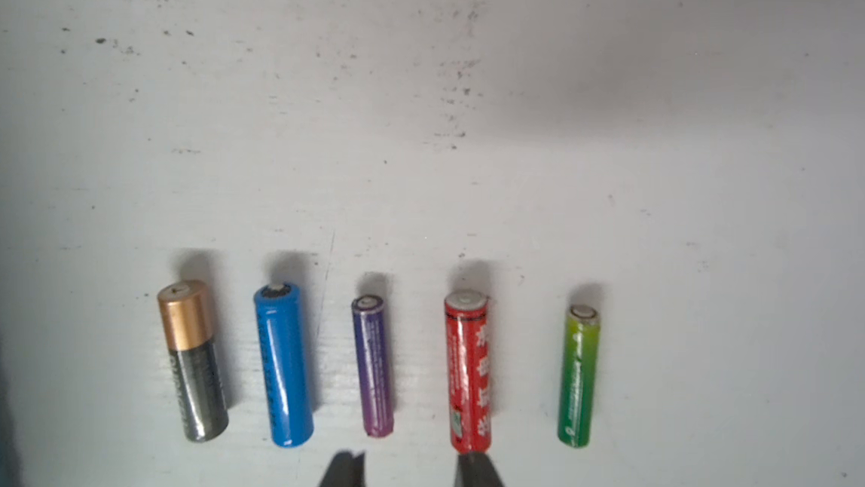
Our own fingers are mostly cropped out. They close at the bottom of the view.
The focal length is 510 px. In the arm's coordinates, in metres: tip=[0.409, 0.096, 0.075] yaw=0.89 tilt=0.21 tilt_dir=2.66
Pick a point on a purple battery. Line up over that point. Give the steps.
Purple battery: at (368, 309)
Going straight down, the gripper lands at: (408, 305)
Error right in the image ≈ -0.012 m
Error up in the image ≈ 0.002 m
Image right, in the arm's axes = (cos(yaw), sin(yaw)) = (cos(0.89), sin(0.89)) = (0.629, 0.777)
Image up, in the arm's axes = (-sin(yaw), cos(yaw)) = (-0.777, 0.629)
Move = error right × image right + error up × image up = -0.012 × (0.629, 0.777) + 0.002 × (-0.777, 0.629) = (-0.009, -0.008) m
Target = tip + move = (0.409, 0.096) + (-0.009, -0.008) = (0.400, 0.088) m
Distance to move = √((-0.009)² + (-0.008)²) = 0.012 m
Lined up before the move (within 0.02 m)? 0.012 < 0.02, so yes
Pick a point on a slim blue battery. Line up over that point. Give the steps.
Slim blue battery: at (278, 299)
Going straight down, the gripper lands at: (408, 305)
Error right in the image ≈ -0.039 m
Error up in the image ≈ 0.006 m
Image right, in the arm's axes = (cos(yaw), sin(yaw)) = (cos(0.89), sin(0.89)) = (0.629, 0.777)
Image up, in the arm's axes = (-sin(yaw), cos(yaw)) = (-0.777, 0.629)
Move = error right × image right + error up × image up = -0.039 × (0.629, 0.777) + 0.006 × (-0.777, 0.629) = (-0.029, -0.027) m
Target = tip + move = (0.409, 0.096) + (-0.029, -0.027) = (0.380, 0.069) m
Distance to move = √((-0.029)² + (-0.027)²) = 0.040 m
Lined up before the move (within 0.02 m)? 0.040 ≥ 0.02, so no
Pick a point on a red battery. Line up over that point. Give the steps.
Red battery: at (469, 378)
Going straight down, the gripper lands at: (408, 305)
Error right in the image ≈ 0.019 m
Error up in the image ≈ -0.016 m
Image right, in the arm's axes = (cos(yaw), sin(yaw)) = (cos(0.89), sin(0.89)) = (0.629, 0.777)
Image up, in the arm's axes = (-sin(yaw), cos(yaw)) = (-0.777, 0.629)
Move = error right × image right + error up × image up = 0.019 × (0.629, 0.777) + (-0.016) × (-0.777, 0.629) = (0.024, 0.005) m
Target = tip + move = (0.409, 0.096) + (0.024, 0.005) = (0.433, 0.101) m
Distance to move = √(0.024² + 0.005²) = 0.025 m
Lined up before the move (within 0.02 m)? 0.025 ≥ 0.02, so no
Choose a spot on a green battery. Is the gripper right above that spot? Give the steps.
Green battery: at (585, 324)
Going straight down, the gripper lands at: (408, 305)
Error right in the image ≈ 0.053 m
Error up in the image ≈ 0.000 m
Image right, in the arm's axes = (cos(yaw), sin(yaw)) = (cos(0.89), sin(0.89)) = (0.629, 0.777)
Image up, in the arm's axes = (-sin(yaw), cos(yaw)) = (-0.777, 0.629)
Move = error right × image right + error up × image up = 0.053 × (0.629, 0.777) + 0.000 × (-0.777, 0.629) = (0.033, 0.041) m
Target = tip + move = (0.409, 0.096) + (0.033, 0.041) = (0.442, 0.137) m
Distance to move = √(0.033² + 0.041²) = 0.053 m
Lined up (within 0.02 m)? 0.053 ≥ 0.02, so no
